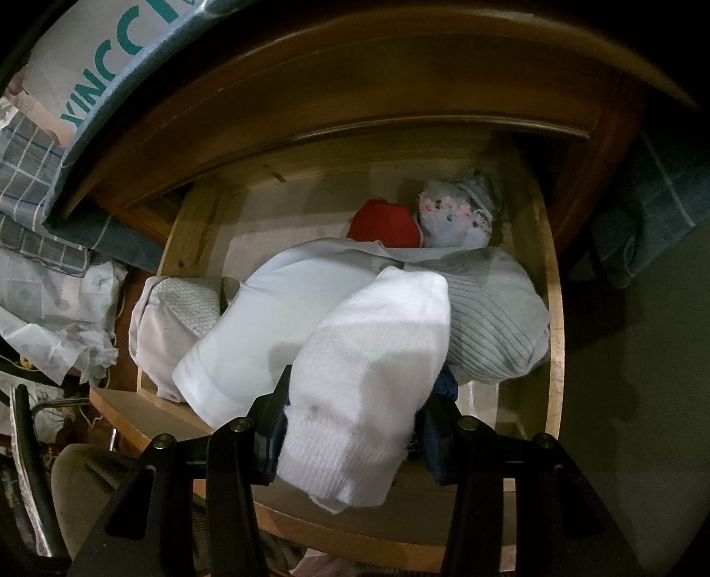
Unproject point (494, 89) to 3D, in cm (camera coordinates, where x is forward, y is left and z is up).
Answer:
(7.8, -6.0, 9.0)

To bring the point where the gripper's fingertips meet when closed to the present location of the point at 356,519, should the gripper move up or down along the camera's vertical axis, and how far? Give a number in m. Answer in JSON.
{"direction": "down", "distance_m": 0.055}

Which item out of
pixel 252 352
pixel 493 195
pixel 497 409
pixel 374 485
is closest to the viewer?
pixel 374 485

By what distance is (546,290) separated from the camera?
0.470 ft

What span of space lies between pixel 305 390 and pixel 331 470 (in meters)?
0.028

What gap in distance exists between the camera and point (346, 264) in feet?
0.495

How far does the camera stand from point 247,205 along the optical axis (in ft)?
1.056

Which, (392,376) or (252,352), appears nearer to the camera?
(392,376)

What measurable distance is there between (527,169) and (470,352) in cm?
15.4

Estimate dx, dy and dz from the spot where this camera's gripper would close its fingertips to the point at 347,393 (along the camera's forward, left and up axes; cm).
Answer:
(-4.7, 0.3, 0.8)

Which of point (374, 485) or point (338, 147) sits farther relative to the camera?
point (338, 147)

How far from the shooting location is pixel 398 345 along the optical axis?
3.57 inches

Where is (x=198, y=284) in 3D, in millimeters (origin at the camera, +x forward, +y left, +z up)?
(250, 161, 17)

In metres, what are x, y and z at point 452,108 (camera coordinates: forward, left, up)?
(0.095, -0.045, 0.088)

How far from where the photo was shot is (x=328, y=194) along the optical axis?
28.9cm

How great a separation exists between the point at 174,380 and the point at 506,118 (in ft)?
0.763

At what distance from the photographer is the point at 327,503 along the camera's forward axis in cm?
6.9

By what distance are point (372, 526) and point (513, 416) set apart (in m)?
0.154

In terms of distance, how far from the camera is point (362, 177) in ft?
0.931

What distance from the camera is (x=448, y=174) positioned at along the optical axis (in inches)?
10.02

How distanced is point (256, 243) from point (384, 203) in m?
0.174

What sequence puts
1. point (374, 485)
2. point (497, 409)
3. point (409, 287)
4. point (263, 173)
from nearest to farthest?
1. point (374, 485)
2. point (409, 287)
3. point (497, 409)
4. point (263, 173)

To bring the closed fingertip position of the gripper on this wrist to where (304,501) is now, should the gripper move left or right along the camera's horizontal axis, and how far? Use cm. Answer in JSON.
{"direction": "left", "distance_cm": 2.4}

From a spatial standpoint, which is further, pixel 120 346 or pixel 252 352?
pixel 120 346

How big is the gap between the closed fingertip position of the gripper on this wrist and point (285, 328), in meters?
0.043

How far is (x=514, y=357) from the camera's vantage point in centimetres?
11.7

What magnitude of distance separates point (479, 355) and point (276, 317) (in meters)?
0.106
